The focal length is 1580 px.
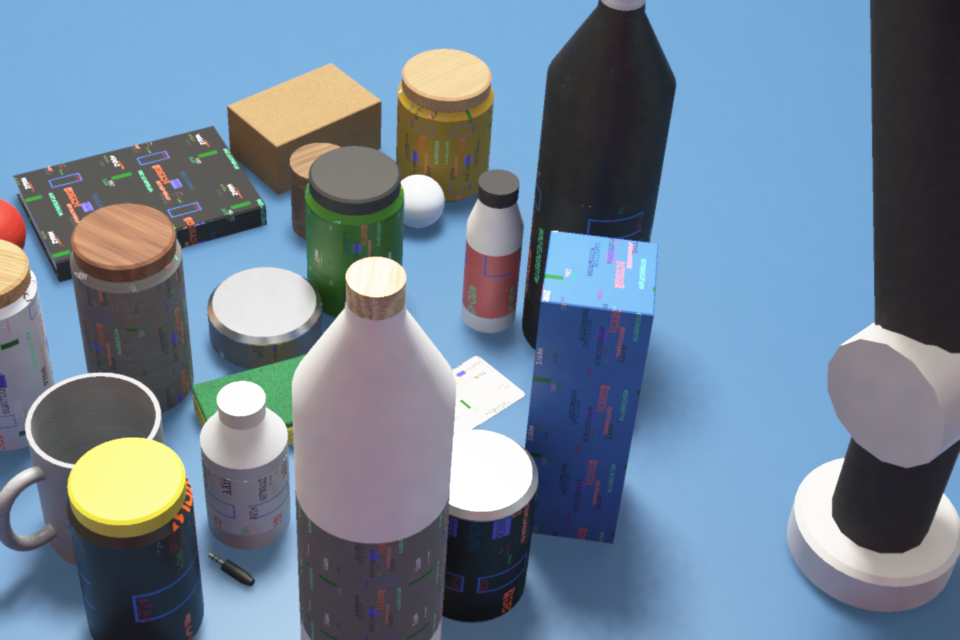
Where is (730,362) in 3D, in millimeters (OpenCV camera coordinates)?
(192, 33, 1208)

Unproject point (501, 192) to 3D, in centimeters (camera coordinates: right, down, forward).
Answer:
(1.5, -9.2, 113.4)

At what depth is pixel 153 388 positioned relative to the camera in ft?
3.637

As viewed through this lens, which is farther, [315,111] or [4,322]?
[315,111]

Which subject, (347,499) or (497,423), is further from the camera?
(497,423)

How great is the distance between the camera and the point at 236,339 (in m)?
1.151

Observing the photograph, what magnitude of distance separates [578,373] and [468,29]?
0.648 metres

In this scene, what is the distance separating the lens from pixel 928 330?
0.913 meters

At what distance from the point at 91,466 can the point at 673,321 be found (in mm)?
503

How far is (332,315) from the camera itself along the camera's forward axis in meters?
1.211

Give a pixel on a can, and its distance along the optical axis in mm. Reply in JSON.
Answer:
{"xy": [488, 526], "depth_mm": 947}

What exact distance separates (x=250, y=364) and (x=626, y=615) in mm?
338

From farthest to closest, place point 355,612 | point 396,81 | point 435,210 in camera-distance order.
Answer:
1. point 396,81
2. point 435,210
3. point 355,612

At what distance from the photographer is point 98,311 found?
1.058 metres

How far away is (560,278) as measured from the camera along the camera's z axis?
94.5cm

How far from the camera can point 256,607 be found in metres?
1.017

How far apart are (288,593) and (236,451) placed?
0.343 ft

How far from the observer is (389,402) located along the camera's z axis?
31.72 inches

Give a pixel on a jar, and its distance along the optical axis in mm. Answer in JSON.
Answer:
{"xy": [445, 120], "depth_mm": 1267}
